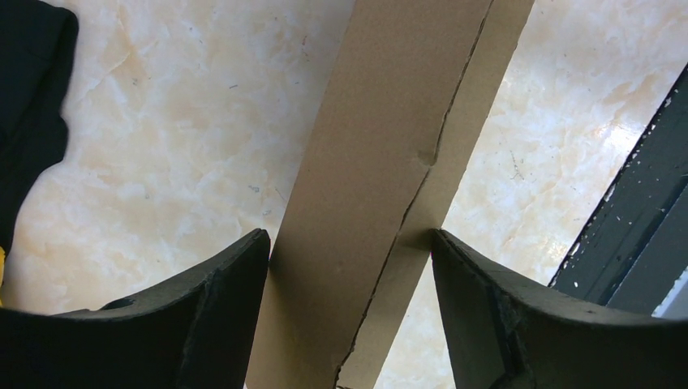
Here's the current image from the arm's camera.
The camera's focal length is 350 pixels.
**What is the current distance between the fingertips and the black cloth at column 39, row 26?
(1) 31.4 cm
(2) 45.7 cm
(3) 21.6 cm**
(1) 31.4 cm

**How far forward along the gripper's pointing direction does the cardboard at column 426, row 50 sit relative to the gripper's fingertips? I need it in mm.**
22 mm

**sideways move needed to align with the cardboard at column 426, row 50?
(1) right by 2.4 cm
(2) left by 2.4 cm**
(1) right by 2.4 cm

